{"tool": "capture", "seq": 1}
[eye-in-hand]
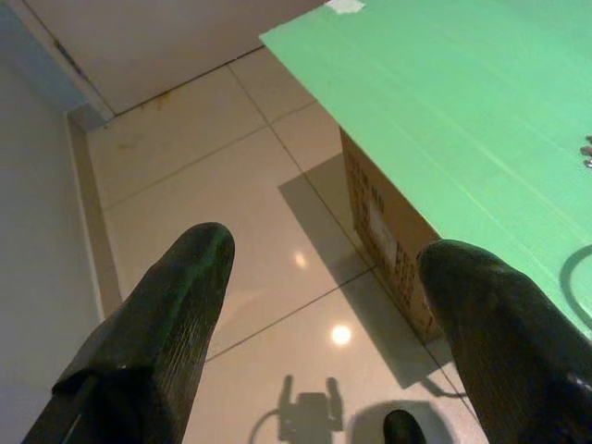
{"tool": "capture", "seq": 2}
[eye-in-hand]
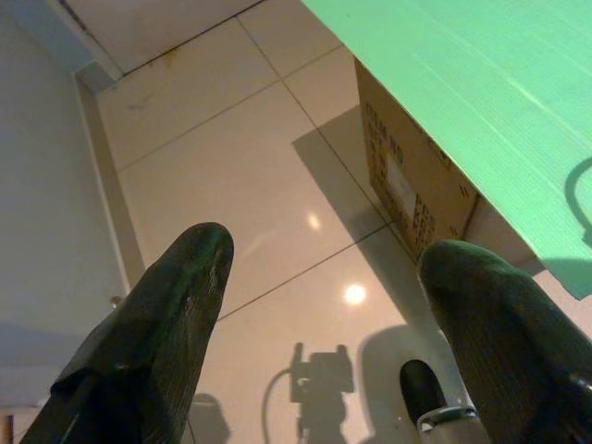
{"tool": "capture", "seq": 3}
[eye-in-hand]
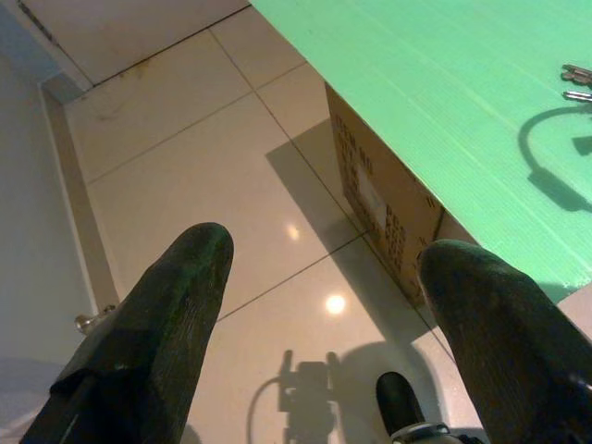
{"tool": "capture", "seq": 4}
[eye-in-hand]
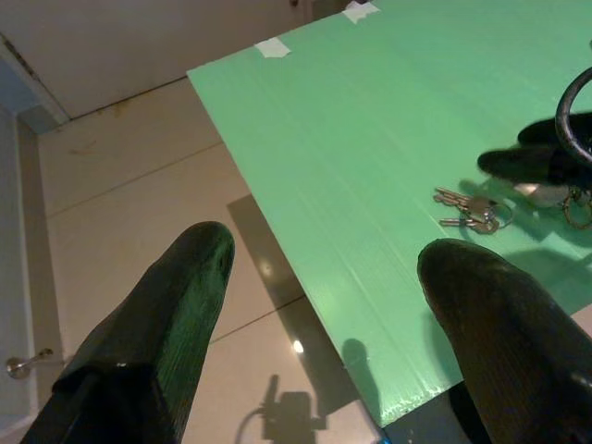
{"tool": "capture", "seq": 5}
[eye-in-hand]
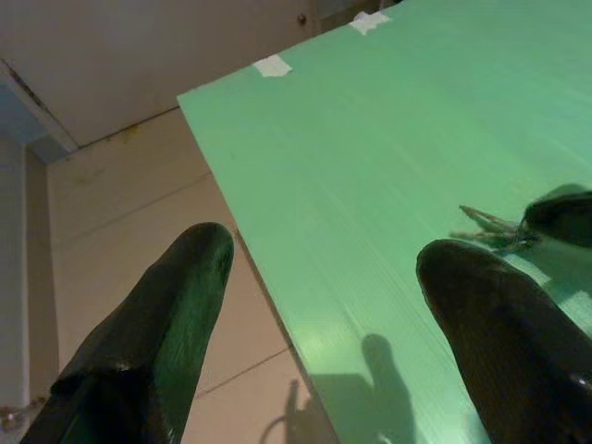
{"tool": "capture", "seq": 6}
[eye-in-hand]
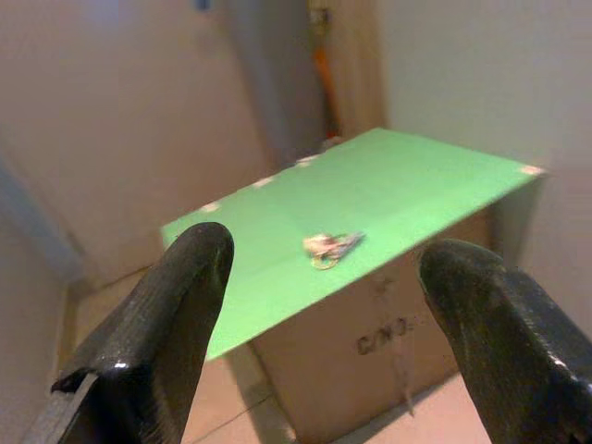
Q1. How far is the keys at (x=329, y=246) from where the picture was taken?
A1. 51.4 centimetres

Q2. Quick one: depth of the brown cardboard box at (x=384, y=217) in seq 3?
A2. 60.4 centimetres

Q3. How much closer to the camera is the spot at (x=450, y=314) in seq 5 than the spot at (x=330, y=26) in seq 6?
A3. 105.6 centimetres

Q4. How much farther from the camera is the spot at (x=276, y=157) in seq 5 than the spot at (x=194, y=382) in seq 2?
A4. 25.7 centimetres

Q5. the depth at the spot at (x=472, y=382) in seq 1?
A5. 7.8 centimetres

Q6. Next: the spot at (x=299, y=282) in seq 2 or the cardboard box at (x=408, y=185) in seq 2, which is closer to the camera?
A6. the cardboard box at (x=408, y=185) in seq 2

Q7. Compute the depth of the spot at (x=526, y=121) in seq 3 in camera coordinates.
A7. 26.0 centimetres

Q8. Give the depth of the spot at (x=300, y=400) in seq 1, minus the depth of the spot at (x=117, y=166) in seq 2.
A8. -30.6 centimetres

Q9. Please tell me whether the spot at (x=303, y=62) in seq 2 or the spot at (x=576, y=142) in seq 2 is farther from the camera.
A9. the spot at (x=303, y=62) in seq 2

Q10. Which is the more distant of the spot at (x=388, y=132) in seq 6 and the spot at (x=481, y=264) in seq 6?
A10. the spot at (x=388, y=132) in seq 6

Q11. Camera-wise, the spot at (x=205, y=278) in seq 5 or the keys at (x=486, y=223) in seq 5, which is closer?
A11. the spot at (x=205, y=278) in seq 5

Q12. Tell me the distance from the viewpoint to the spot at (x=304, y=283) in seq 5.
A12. 25.5 centimetres

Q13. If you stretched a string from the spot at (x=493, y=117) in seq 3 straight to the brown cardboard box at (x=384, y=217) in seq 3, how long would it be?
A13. 34.4 centimetres

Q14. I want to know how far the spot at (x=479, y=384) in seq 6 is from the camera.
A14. 7.6 centimetres

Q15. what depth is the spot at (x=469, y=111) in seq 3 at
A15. 27.4 centimetres

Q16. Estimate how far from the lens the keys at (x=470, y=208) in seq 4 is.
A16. 30.6 centimetres

